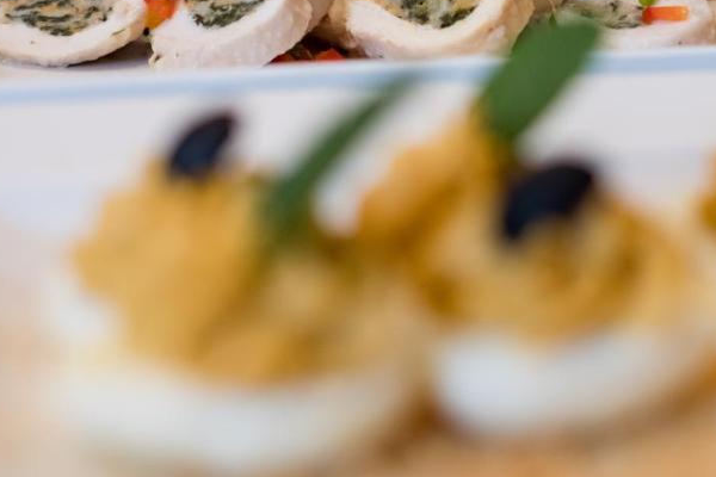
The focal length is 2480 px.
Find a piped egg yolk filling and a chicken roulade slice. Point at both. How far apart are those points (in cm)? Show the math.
Piped egg yolk filling: pixel (233, 284), depth ≈ 35.0 cm
Chicken roulade slice: pixel (54, 10), depth ≈ 60.7 cm
Difference across the image ≈ 8.4 cm
Depth difference = 60.7 - 35.0 = 25.7 cm
Distance = √(difference across the image² + depth difference²) = √(8.4² + 25.7²) = 27.0 cm
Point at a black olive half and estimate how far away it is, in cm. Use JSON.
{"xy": [544, 196], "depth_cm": 36.4}
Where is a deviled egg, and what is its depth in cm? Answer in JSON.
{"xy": [228, 328], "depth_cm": 35.0}
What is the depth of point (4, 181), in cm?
43.1
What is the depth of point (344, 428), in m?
0.347
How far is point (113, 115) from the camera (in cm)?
46.8
